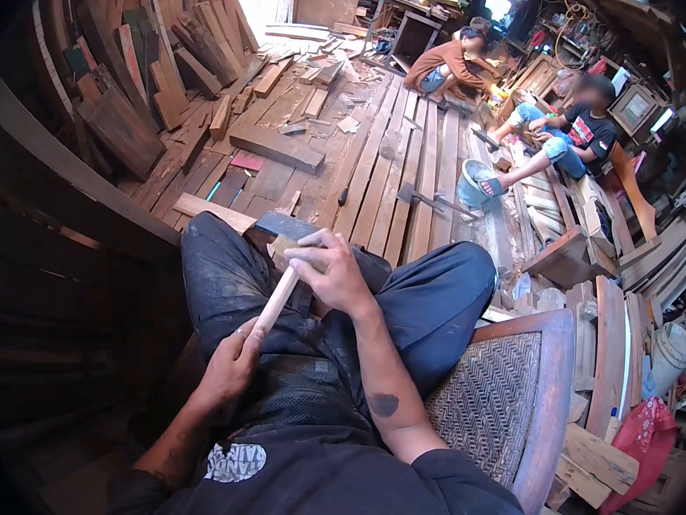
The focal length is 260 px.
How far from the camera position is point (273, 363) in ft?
1.326

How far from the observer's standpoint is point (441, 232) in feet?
4.236

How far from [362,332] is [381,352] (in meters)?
0.042

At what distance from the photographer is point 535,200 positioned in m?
1.585

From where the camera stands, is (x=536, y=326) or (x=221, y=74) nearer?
(x=536, y=326)

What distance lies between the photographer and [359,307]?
37.6cm

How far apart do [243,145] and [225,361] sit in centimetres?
139.9

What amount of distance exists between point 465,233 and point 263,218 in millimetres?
1280

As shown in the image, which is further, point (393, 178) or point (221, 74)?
point (221, 74)

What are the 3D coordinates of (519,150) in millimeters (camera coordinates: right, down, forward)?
(1617, -984, 1882)

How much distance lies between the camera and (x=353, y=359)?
0.418 m

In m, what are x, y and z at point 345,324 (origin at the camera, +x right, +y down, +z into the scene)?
(0.003, 0.117, 0.457)

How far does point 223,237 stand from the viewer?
547mm

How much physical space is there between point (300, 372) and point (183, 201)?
46.17 inches

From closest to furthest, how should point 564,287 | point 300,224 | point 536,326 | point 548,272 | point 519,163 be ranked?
point 536,326
point 300,224
point 548,272
point 564,287
point 519,163

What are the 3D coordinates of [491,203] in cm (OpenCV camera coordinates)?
(93.9, -33.8, 145.7)

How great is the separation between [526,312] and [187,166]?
1.865 metres

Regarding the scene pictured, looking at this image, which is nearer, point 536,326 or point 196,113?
point 536,326

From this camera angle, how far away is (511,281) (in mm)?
1339

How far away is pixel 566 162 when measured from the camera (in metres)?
1.230

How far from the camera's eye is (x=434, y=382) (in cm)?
42.7

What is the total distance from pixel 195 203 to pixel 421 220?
1.123 metres

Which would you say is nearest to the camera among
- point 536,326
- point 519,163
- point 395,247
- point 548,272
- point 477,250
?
point 536,326
